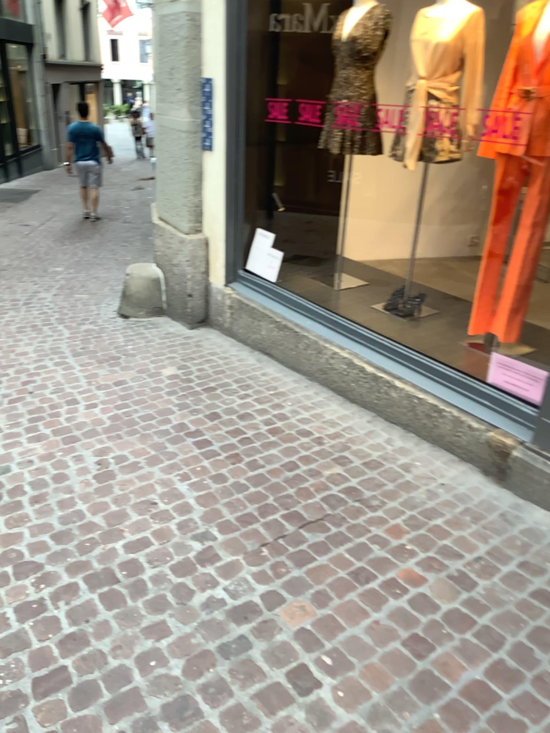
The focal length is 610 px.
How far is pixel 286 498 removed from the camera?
2.64 m

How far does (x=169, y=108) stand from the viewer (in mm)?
4320

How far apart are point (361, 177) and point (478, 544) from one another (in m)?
3.19

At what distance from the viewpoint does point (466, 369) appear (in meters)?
2.96

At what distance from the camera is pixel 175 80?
14.0 ft

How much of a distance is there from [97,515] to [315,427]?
1.21 metres

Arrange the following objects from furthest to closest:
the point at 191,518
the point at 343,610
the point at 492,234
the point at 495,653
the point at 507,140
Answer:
the point at 492,234, the point at 507,140, the point at 191,518, the point at 343,610, the point at 495,653

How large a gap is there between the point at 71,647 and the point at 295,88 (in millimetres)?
3596

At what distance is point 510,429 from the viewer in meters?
2.68

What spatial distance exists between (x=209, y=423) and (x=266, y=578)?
1213 millimetres

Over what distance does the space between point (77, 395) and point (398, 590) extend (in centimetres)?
225

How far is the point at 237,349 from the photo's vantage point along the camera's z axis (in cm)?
425

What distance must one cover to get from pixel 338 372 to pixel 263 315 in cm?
77

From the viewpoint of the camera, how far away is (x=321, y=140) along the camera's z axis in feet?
11.8

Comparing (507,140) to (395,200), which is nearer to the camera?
(507,140)

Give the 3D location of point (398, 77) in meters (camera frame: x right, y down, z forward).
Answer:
(0.92, -2.07, 4.47)

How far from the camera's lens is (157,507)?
258cm

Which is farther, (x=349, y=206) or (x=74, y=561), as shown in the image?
(x=349, y=206)

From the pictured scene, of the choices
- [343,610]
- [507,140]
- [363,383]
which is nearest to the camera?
[343,610]

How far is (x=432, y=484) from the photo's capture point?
2707 mm

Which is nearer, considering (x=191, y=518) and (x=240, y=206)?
(x=191, y=518)

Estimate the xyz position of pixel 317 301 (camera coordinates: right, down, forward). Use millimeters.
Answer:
(294, -386, 4043)

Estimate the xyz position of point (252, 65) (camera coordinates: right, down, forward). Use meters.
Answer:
(-0.14, -1.93, 4.00)
